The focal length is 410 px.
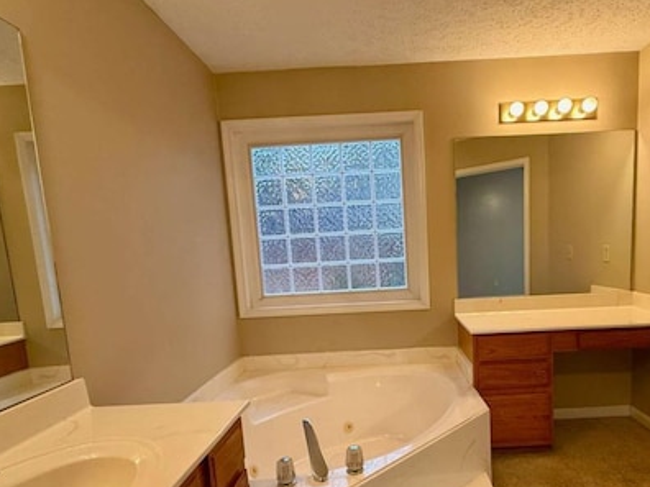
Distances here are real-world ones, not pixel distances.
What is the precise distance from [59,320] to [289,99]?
1.88m

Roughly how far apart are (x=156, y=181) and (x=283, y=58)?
112 centimetres

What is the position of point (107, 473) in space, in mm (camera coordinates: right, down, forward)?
(-538, 589, 1060)

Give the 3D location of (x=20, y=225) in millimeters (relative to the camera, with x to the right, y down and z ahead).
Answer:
(-808, -30, 1277)

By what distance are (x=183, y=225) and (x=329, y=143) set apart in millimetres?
1106

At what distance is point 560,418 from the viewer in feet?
8.03

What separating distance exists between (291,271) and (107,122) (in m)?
1.43

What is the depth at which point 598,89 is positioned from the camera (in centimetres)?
246

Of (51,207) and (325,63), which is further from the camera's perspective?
(325,63)

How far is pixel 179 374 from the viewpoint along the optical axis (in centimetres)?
198

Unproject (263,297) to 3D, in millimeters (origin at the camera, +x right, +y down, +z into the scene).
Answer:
(-388, 392, 2845)

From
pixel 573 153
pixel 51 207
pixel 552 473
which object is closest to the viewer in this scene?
pixel 51 207

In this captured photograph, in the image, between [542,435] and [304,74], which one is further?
[304,74]

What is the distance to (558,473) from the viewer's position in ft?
6.11

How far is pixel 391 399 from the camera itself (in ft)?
7.71

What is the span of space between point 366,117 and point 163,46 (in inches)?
44.0

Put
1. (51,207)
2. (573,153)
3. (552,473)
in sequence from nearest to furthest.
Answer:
(51,207) < (552,473) < (573,153)

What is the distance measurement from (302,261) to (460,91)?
1477 millimetres

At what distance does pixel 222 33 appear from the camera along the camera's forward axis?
7.62ft

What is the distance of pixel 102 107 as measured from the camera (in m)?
1.67

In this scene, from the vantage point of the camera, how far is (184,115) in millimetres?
2325

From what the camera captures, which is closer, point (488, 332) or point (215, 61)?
point (488, 332)

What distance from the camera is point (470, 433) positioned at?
1677 mm
